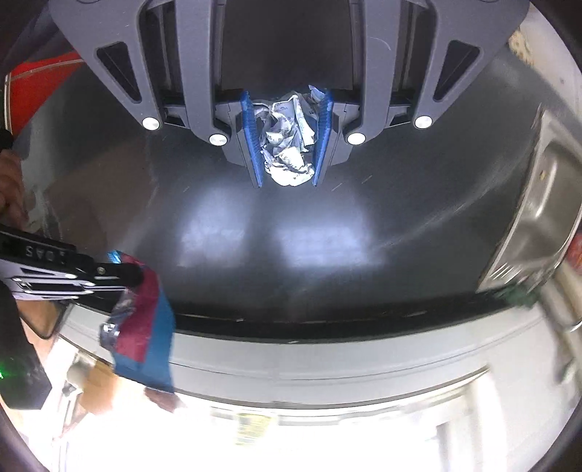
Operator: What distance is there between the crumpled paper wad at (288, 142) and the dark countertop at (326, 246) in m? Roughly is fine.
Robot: 0.21 metres.
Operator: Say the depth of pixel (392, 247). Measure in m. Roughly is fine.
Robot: 0.29 metres.
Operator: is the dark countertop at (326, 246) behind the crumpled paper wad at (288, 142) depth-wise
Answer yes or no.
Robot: Yes.
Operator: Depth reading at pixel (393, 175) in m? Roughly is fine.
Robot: 0.23 metres.
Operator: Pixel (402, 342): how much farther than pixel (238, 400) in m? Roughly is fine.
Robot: 0.06 metres.
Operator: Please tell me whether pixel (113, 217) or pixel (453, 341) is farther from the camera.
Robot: Pixel (453, 341).
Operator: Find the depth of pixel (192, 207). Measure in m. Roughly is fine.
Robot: 0.27 metres.
